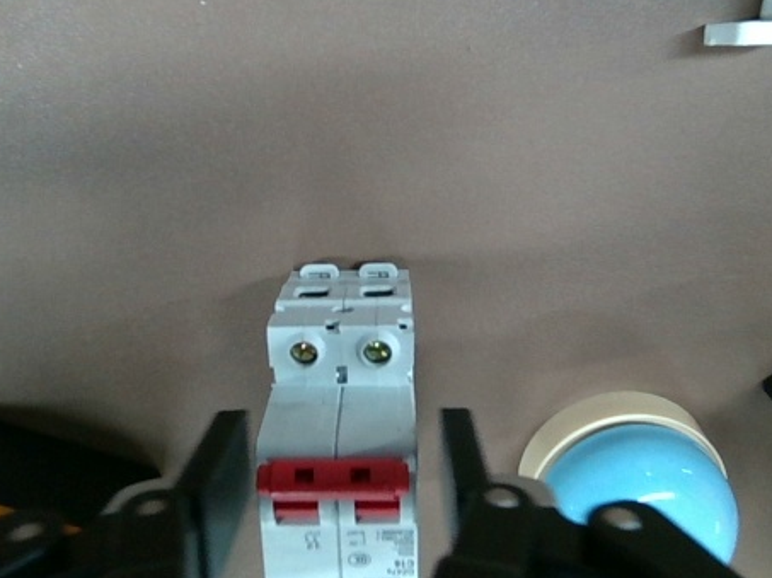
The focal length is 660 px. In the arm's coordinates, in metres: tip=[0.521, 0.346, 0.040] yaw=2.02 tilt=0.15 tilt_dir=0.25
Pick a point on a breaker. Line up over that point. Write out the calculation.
Breaker: at (339, 457)
Where the gripper would land: (342, 442)
Offset right in the picture ≈ 0.001 m
Offset up in the picture ≈ 0.009 m, after correcting for the viewing angle (in raw pixels, the point is below the landing spot)
Picture right, in the arm's axes = (cos(yaw), sin(yaw)) = (cos(2.02), sin(2.02)) = (-0.434, 0.901)
Picture up, in the arm's axes = (-sin(yaw), cos(yaw)) = (-0.901, -0.434)
Move = offset right · picture right + offset up · picture up = 0.001 · (-0.434, 0.901) + 0.009 · (-0.901, -0.434) = (-0.009, -0.003) m
Target = tip + move = (0.521, 0.346) + (-0.009, -0.003) = (0.512, 0.343) m
Length of the move = √((-0.009)² + (-0.003)²) = 0.009 m
Lined up before the move (within 0.02 m)? 0.009 < 0.02, so yes
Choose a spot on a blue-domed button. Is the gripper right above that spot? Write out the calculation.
Blue-domed button: at (638, 481)
Where the gripper would land: (342, 442)
Offset right in the picture ≈ 0.081 m
Offset up in the picture ≈ -0.023 m
Picture right, in the arm's axes = (cos(yaw), sin(yaw)) = (cos(2.02), sin(2.02)) = (-0.434, 0.901)
Picture up, in the arm's axes = (-sin(yaw), cos(yaw)) = (-0.901, -0.434)
Move = offset right · picture right + offset up · picture up = 0.081 · (-0.434, 0.901) + (-0.023) · (-0.901, -0.434) = (-0.014, 0.083) m
Target = tip + move = (0.521, 0.346) + (-0.014, 0.083) = (0.507, 0.429) m
Length of the move = √((-0.014)² + 0.083²) = 0.084 m
Lined up (within 0.02 m)? 0.084 ≥ 0.02, so no
